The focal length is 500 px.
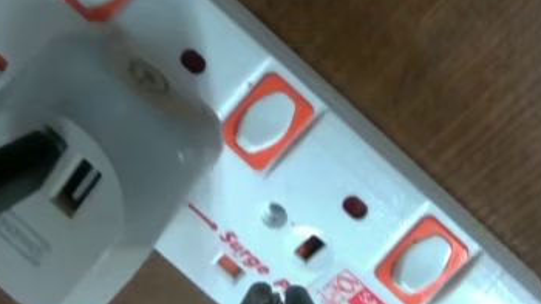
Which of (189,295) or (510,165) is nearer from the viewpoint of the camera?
(510,165)

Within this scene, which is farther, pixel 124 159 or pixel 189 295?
pixel 189 295

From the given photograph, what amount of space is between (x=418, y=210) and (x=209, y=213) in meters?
0.055

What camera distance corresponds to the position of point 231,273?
0.146m

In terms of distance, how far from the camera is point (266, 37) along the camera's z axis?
13.2cm

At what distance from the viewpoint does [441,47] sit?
0.440ft

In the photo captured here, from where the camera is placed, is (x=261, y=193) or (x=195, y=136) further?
(x=261, y=193)

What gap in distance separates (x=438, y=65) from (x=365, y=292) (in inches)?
2.56

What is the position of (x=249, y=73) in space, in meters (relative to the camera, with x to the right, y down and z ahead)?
(-0.005, -0.020, 0.125)

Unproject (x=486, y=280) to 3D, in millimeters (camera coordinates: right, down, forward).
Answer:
(56, 33, 130)

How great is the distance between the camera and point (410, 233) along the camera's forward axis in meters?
0.130

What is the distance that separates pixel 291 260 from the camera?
13.9cm

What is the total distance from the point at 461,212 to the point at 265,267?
0.057 m

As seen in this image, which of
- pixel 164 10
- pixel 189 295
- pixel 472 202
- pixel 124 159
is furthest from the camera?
pixel 189 295

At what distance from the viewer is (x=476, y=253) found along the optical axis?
0.130 meters

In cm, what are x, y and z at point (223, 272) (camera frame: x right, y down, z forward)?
(-1.3, 3.4, 14.6)

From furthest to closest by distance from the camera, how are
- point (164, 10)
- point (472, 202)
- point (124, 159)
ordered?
1. point (472, 202)
2. point (164, 10)
3. point (124, 159)

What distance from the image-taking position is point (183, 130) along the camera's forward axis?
4.18 inches

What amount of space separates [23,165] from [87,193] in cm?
1.5

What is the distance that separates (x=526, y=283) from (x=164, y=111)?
106 millimetres

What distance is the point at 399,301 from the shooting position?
0.445 ft

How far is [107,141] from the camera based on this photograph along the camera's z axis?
0.326ft
